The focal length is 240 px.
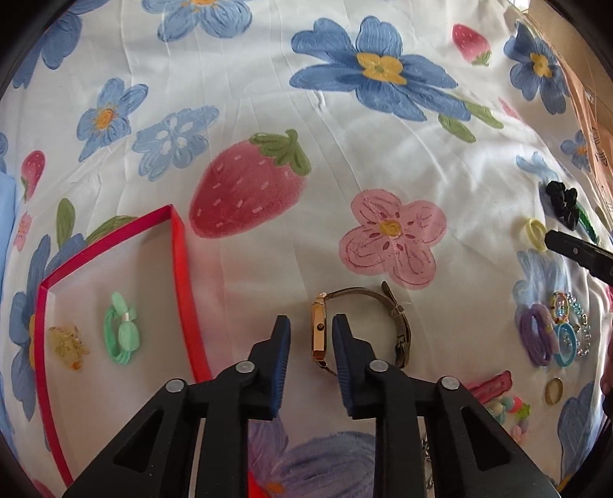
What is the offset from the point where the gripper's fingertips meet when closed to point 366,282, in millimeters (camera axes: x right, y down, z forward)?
(35, -22, 15)

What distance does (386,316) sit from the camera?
0.445 ft

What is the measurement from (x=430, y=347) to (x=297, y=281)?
0.095 meters

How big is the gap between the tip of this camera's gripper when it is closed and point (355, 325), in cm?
2.7

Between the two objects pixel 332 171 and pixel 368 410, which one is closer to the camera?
pixel 368 410

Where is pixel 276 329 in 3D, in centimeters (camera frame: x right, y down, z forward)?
(-1.6, 3.1, 10.5)

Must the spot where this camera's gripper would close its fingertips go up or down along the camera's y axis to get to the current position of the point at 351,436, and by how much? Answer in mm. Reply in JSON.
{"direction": "down", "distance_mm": 62}

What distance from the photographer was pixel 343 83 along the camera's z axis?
0.247 meters

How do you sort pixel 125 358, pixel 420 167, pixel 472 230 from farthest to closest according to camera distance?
pixel 420 167
pixel 472 230
pixel 125 358

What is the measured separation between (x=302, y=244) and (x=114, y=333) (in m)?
0.162

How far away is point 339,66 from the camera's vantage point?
25.8cm

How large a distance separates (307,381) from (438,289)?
0.335ft

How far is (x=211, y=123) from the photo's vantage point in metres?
0.215

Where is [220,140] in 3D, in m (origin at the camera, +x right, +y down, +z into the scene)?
(-0.095, -0.129, 0.212)

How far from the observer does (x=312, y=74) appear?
0.819ft

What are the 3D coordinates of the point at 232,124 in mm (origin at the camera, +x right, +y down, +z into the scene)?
(-85, -150, 215)

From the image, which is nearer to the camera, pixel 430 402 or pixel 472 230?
pixel 430 402

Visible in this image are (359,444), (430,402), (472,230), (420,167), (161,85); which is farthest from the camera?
(161,85)

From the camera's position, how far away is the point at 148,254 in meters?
0.163

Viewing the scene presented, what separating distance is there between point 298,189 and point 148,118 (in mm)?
250

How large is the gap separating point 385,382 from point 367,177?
157mm

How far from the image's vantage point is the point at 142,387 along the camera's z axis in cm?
11.8

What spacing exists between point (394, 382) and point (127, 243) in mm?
226

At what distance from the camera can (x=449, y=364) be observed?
0.118 meters

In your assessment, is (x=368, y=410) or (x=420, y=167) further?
(x=420, y=167)

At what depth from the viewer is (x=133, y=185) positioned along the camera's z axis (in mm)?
203

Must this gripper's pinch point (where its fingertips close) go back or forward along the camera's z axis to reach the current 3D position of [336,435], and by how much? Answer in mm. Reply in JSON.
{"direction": "back", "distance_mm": 25}
